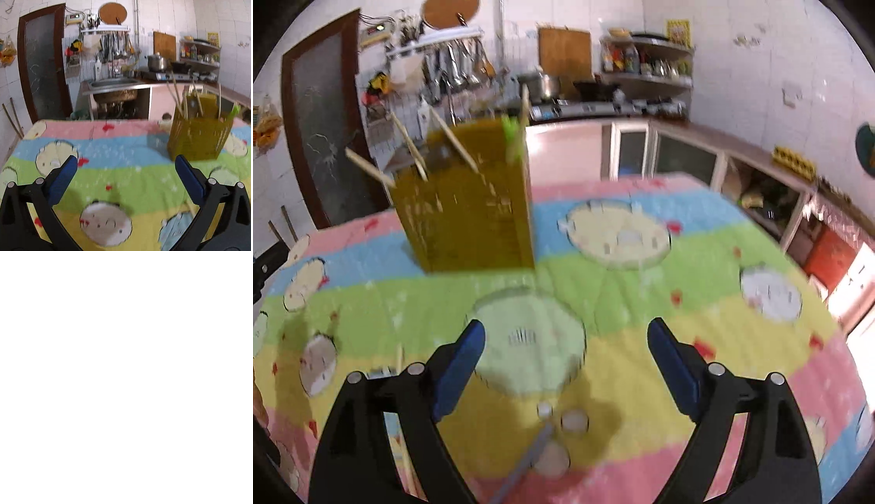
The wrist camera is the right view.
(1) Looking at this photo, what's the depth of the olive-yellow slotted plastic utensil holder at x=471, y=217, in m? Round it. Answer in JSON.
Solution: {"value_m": 0.23}
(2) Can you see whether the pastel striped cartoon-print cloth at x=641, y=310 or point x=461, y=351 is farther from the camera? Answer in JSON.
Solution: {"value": "pastel striped cartoon-print cloth at x=641, y=310"}
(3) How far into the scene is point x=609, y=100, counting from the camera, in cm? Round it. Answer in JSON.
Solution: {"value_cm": 129}
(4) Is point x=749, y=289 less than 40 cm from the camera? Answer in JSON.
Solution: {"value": true}
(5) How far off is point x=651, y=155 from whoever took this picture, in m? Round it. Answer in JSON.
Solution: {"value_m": 1.45}
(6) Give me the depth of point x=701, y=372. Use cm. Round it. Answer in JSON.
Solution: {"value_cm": 7}
